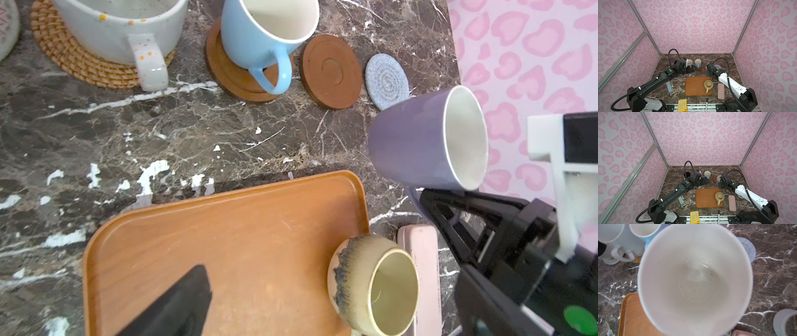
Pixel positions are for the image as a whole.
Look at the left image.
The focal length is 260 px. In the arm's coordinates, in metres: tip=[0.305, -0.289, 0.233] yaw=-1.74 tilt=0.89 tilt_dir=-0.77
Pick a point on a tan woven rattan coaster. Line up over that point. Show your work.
Tan woven rattan coaster: pixel (72, 58)
Spot straight below the gripper: (206, 228)
Offset right in the image ≈ -0.125 m
Offset up in the image ≈ 0.144 m
Image right, in the arm's axes = (cos(yaw), sin(yaw)) = (cos(-1.74), sin(-1.74)) = (-0.168, -0.986)
Image up, in the arm's axes = (-sin(yaw), cos(yaw)) = (0.986, -0.168)
Move = offset right · image right + offset up · image up = -0.125 · (-0.168, -0.986) + 0.144 · (0.986, -0.168) = (0.163, 0.099) m
New position = tip + move = (0.305, -0.289) + (0.163, 0.099) = (0.468, -0.190) m
Length of the move = √(0.163² + 0.099²) = 0.191 m
Lined up already (within 0.02 m)? 0.191 ≥ 0.02, so no
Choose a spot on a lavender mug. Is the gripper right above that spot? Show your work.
Lavender mug: pixel (417, 139)
Spot straight below the gripper: (206, 228)
Offset right in the image ≈ 0.128 m
Offset up in the image ≈ 0.074 m
Image right, in the arm's axes = (cos(yaw), sin(yaw)) = (cos(-1.74), sin(-1.74)) = (-0.168, -0.986)
Image up, in the arm's axes = (-sin(yaw), cos(yaw)) = (0.986, -0.168)
Move = offset right · image right + offset up · image up = 0.128 · (-0.168, -0.986) + 0.074 · (0.986, -0.168) = (0.051, -0.139) m
New position = tip + move = (0.305, -0.289) + (0.051, -0.139) = (0.356, -0.428) m
Length of the move = √(0.051² + (-0.139)²) = 0.148 m
Lined up (within 0.02 m)? 0.148 ≥ 0.02, so no
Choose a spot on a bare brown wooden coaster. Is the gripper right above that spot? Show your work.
Bare brown wooden coaster: pixel (331, 71)
Spot straight below the gripper: (206, 228)
Offset right in the image ≈ 0.152 m
Offset up in the image ≈ 0.203 m
Image right, in the arm's axes = (cos(yaw), sin(yaw)) = (cos(-1.74), sin(-1.74)) = (-0.168, -0.986)
Image up, in the arm's axes = (-sin(yaw), cos(yaw)) = (0.986, -0.168)
Move = offset right · image right + offset up · image up = 0.152 · (-0.168, -0.986) + 0.203 · (0.986, -0.168) = (0.175, -0.184) m
New position = tip + move = (0.305, -0.289) + (0.175, -0.184) = (0.480, -0.473) m
Length of the move = √(0.175² + (-0.184)²) = 0.254 m
Lined up (within 0.02 m)? 0.254 ≥ 0.02, so no
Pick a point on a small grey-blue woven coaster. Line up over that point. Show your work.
Small grey-blue woven coaster: pixel (386, 81)
Spot straight below the gripper: (206, 228)
Offset right in the image ≈ 0.272 m
Offset up in the image ≈ 0.217 m
Image right, in the arm's axes = (cos(yaw), sin(yaw)) = (cos(-1.74), sin(-1.74)) = (-0.168, -0.986)
Image up, in the arm's axes = (-sin(yaw), cos(yaw)) = (0.986, -0.168)
Move = offset right · image right + offset up · image up = 0.272 · (-0.168, -0.986) + 0.217 · (0.986, -0.168) = (0.168, -0.305) m
New position = tip + move = (0.305, -0.289) + (0.168, -0.305) = (0.473, -0.594) m
Length of the move = √(0.168² + (-0.305)²) = 0.348 m
Lined up already (within 0.02 m)? 0.348 ≥ 0.02, so no
